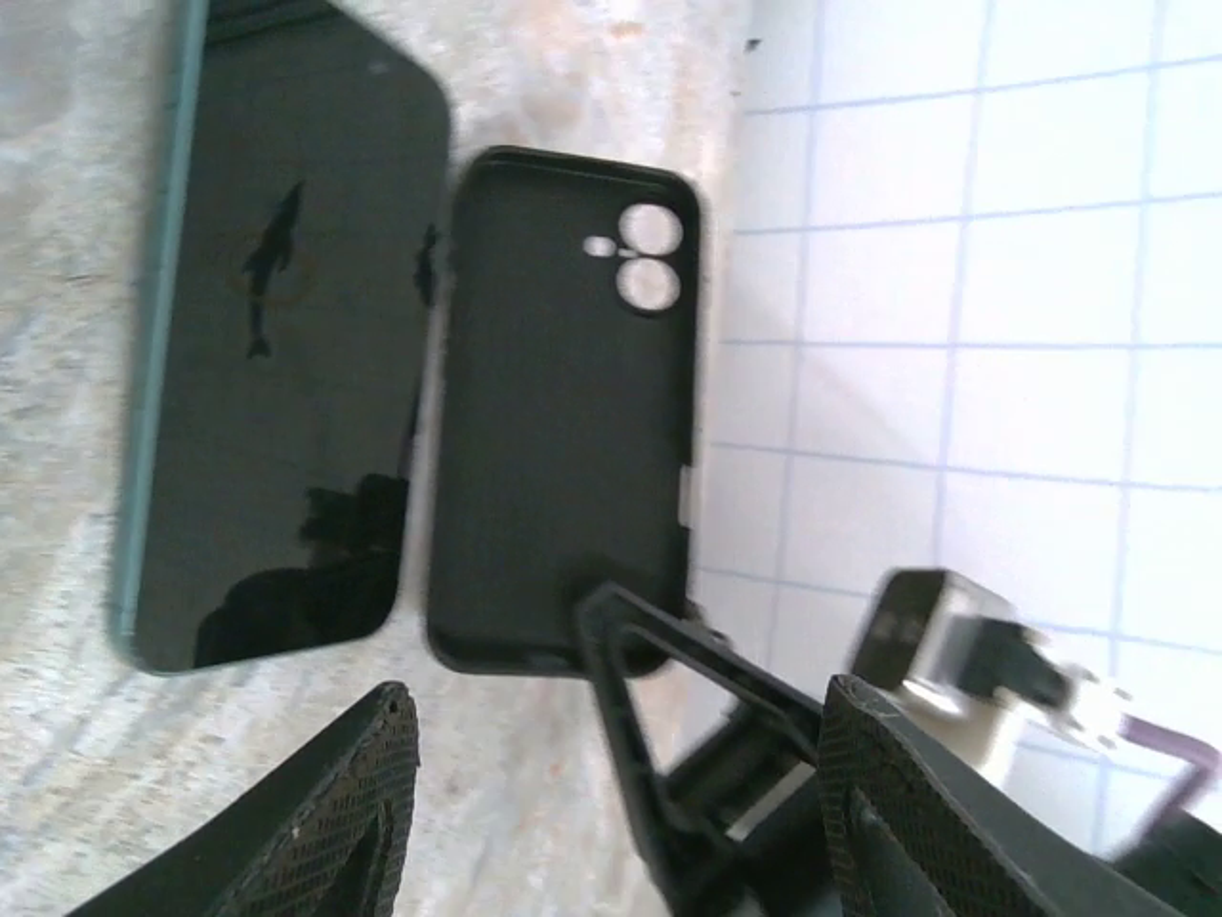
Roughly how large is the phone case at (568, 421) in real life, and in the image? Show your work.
Real size ≈ 15.0 cm
Endpoints: (551, 674), (587, 159)
Size in the image = √((587 - 551)² + (674 - 159)²) = 516 px
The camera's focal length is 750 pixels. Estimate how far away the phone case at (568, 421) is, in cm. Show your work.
Depth = focal length × real size / size in the image = 750 × 15.0 / 516 = 21.8 cm
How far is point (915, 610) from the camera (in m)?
0.23
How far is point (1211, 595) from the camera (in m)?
0.36
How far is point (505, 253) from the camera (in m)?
0.22
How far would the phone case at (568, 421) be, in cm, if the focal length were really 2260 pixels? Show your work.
Depth = focal length × real size / size in the image = 2260 × 15.0 / 516 = 65.7 cm
